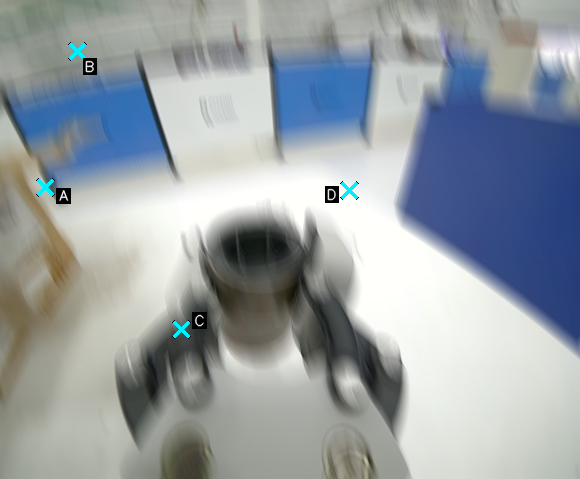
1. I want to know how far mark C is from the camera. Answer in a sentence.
Along the camera's viewing axis, mark C is 7 cm out.
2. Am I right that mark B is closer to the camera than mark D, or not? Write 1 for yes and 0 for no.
0
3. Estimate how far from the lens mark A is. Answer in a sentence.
From the viewpoint of this photo, mark A is 237 cm away.
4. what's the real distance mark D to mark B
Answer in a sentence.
Going straight from mark D to mark B covers 508 cm.
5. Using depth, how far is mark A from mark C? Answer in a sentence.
Measured point to point, mark A and mark C are 351 cm apart.
